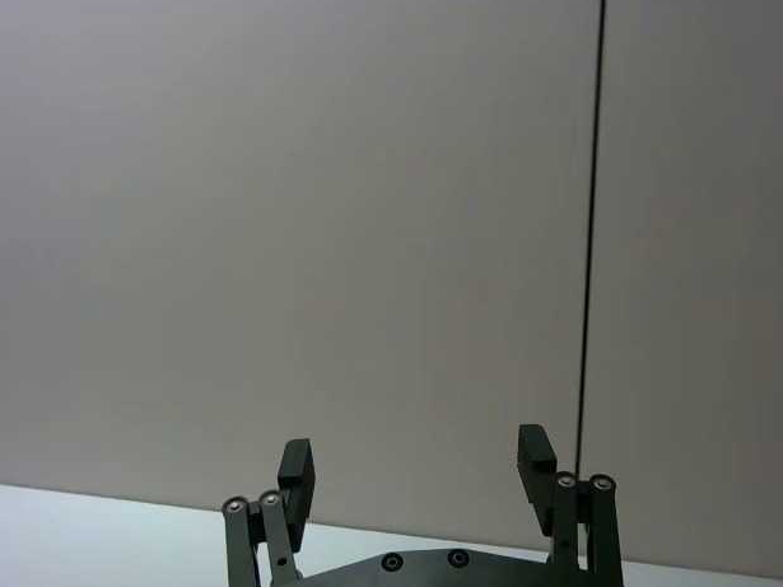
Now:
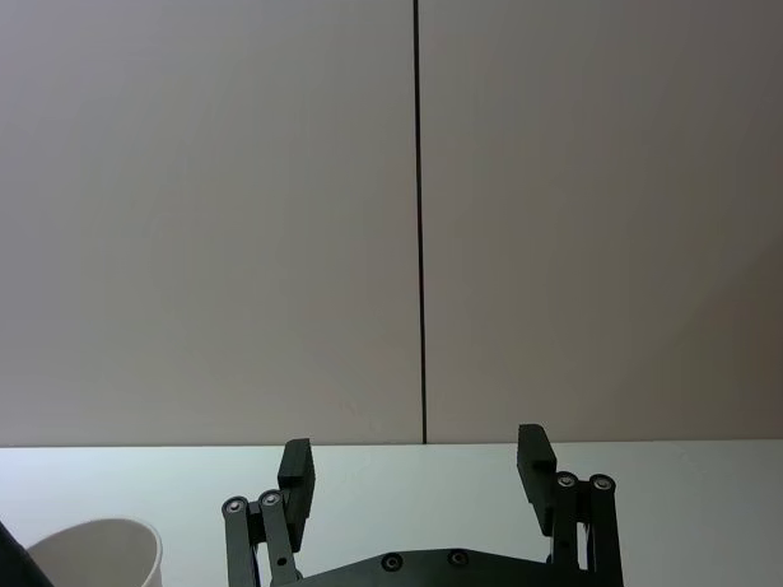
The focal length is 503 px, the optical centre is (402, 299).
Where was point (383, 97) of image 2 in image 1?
[555, 158]
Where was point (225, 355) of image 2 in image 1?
[356, 427]
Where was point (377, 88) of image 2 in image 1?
[548, 149]
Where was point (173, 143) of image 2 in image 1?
[326, 204]
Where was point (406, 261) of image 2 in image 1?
[568, 339]
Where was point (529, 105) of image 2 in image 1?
[729, 166]
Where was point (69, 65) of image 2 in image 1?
[237, 129]
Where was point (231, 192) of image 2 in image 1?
[379, 256]
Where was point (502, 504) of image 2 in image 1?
out of view
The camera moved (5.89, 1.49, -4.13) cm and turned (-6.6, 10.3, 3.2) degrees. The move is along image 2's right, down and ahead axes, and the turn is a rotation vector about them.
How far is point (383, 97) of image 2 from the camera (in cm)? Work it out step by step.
Match in image 1: (555, 158)
Lens distortion: small
Corrected for the turn = (555, 158) rotated by (6.6, -10.3, -3.2) degrees = (455, 94)
Parallax in x = 455 - 383 = 72 px
Pixels from centre = 455 - 402 = 53 px
Depth = (focal length * move right - pixels from centre * move ahead) / parallax = (503 * 5.89 - 53 * (-4.13)) / 72 = (2962.67 - (-218.89)) / 72 = 3181.56 / 72 = 44.2 cm
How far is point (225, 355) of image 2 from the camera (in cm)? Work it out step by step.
Match in image 1: (356, 427)
Lens distortion: small
Corrected for the turn = (356, 427) rotated by (6.6, -10.3, -3.2) degrees = (270, 375)
Parallax in x = 270 - 225 = 45 px
Pixels from centre = 270 - 402 = -132 px
Depth = (focal length * move right - pixels from centre * move ahead) / parallax = (503 * 5.89 - (-132) * (-4.13)) / 45 = (2962.67 - 545.16) / 45 = 2417.51 / 45 = 53.7 cm
